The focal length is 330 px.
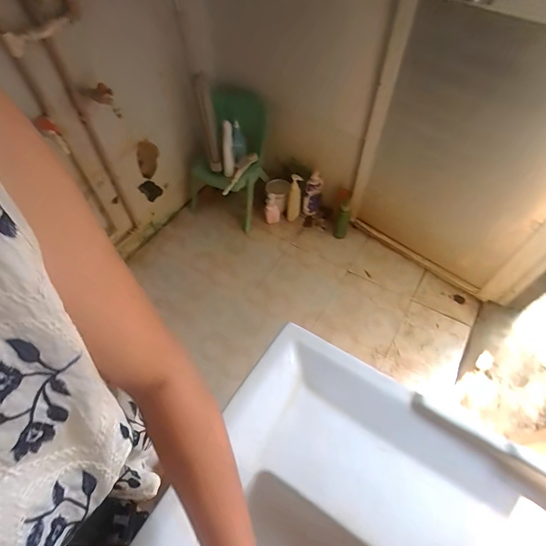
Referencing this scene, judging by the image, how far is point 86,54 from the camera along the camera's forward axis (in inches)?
50.63

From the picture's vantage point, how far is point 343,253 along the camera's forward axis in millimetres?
1540

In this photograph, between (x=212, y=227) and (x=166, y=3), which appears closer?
(x=166, y=3)

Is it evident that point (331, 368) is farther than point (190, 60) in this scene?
No

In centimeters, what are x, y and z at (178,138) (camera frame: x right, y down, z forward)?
(-40.2, -57.0, 142.0)

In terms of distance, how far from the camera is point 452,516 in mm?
386

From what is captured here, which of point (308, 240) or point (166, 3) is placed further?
point (308, 240)

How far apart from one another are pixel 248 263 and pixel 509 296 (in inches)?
42.82

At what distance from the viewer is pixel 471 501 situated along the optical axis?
0.391m

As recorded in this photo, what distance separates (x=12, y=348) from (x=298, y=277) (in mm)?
1359

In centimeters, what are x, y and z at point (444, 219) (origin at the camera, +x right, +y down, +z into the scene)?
(73.8, -22.8, 143.2)

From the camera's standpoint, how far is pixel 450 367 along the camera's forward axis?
4.105 ft

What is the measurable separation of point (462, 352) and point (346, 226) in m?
0.686

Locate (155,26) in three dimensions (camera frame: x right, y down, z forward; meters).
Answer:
(-0.412, -0.864, 1.177)

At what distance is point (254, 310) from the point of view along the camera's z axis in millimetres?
1397

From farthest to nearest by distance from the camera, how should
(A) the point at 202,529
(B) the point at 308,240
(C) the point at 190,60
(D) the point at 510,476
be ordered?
(B) the point at 308,240 → (C) the point at 190,60 → (D) the point at 510,476 → (A) the point at 202,529

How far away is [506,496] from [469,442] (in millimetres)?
64

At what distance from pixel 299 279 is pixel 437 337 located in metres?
0.602

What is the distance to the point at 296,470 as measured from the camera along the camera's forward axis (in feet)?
1.354

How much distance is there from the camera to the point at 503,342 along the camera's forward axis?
1296 mm

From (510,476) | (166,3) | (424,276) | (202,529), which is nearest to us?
(202,529)

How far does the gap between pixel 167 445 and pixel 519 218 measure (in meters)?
1.271

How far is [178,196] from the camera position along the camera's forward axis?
1575mm
